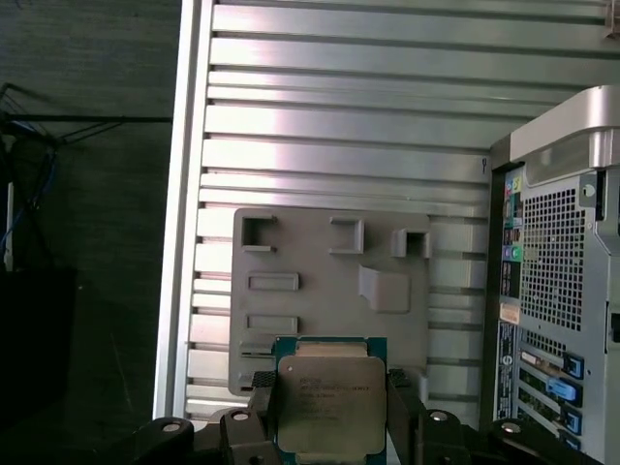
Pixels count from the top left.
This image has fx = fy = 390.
The depth of the cpu at (x=327, y=396) is 0.15 m.
The grey fixture plate at (x=329, y=281) is at a depth of 0.43 m.
Looking at the point at (x=287, y=436) and the point at (x=441, y=217), the camera sits closer to the point at (x=287, y=436).
